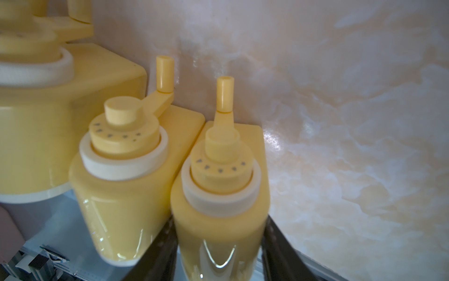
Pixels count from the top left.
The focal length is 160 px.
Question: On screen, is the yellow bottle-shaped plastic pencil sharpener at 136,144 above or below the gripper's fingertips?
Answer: Above

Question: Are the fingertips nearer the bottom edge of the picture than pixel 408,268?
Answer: No

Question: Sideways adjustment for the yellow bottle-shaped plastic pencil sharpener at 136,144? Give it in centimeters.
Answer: Left 3.5 centimeters

